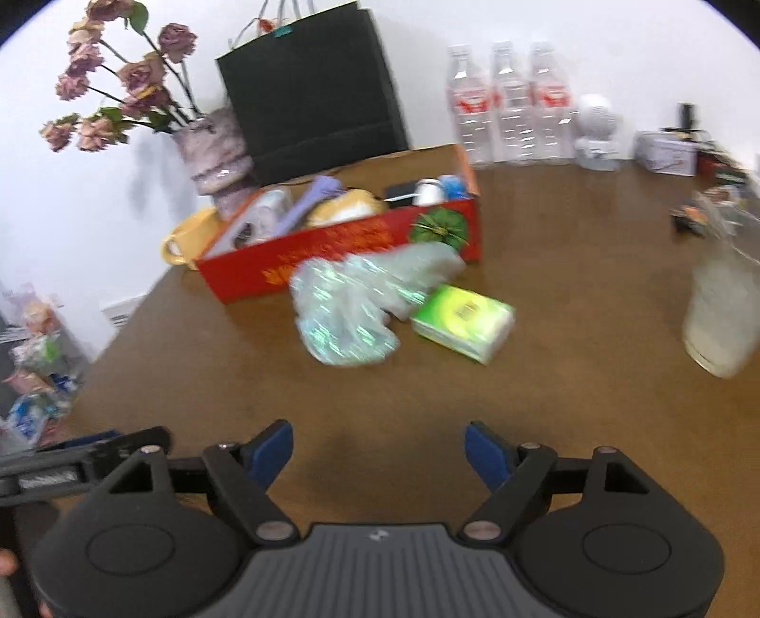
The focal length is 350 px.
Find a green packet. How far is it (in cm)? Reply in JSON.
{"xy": [463, 321], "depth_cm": 26.0}
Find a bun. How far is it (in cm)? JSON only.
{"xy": [344, 206], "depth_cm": 39.6}
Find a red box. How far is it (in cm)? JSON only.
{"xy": [332, 251], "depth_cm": 34.8}
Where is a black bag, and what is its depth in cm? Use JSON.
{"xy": [309, 90], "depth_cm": 41.7}
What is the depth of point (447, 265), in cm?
27.4
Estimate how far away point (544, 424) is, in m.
0.203
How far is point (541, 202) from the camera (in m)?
0.408
